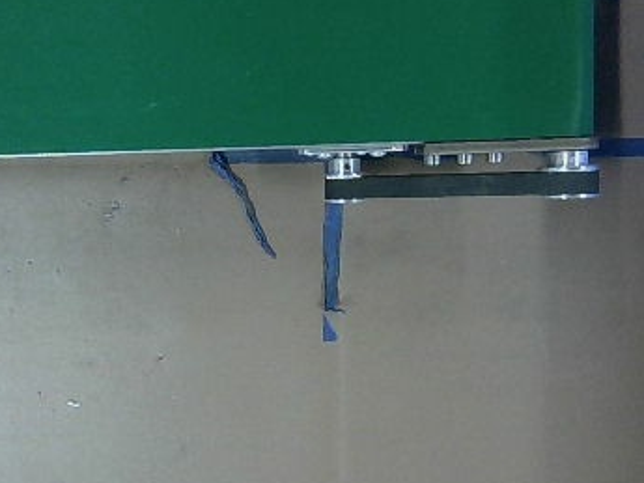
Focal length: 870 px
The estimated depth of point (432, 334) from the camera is 0.47 metres.
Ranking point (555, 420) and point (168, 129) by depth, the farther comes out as point (555, 420).
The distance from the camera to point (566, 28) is 0.39 metres.
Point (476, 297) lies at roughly 0.47 metres from the camera.
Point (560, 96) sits 0.40 metres from the camera.
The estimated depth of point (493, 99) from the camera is 0.39 metres.
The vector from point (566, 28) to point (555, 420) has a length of 0.21 metres.
